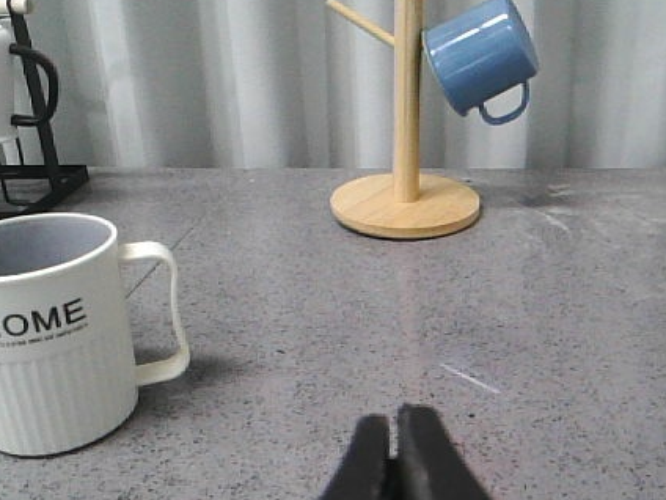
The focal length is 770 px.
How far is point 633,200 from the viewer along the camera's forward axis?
2.137 ft

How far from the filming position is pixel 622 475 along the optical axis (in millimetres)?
337

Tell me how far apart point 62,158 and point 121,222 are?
21.8cm

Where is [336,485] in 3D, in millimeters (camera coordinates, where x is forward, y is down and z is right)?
(90, 27, 0)

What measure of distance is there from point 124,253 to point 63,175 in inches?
16.28

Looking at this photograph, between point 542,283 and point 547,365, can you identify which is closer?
point 547,365

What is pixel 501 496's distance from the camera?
33.1cm

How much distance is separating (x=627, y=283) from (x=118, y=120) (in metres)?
0.543

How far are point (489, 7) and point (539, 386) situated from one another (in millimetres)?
298

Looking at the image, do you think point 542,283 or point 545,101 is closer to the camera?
point 542,283

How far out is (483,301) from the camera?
49.8 centimetres

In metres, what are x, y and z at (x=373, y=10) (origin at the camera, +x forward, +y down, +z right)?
(0.731, -0.225, 0.038)

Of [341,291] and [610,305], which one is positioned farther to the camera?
[341,291]

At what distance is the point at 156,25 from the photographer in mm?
781

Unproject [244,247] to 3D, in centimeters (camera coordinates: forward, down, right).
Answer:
(60.3, -0.2, -6.8)

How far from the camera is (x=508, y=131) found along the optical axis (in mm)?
767

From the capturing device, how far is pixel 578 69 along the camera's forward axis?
755 mm

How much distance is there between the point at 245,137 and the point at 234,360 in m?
0.400

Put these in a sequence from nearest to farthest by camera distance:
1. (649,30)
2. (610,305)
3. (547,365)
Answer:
(547,365)
(610,305)
(649,30)

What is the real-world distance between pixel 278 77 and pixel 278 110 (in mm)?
33

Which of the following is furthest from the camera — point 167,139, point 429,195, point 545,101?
point 167,139

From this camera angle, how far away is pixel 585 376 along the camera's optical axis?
0.410 metres

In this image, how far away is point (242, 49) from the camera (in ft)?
2.523
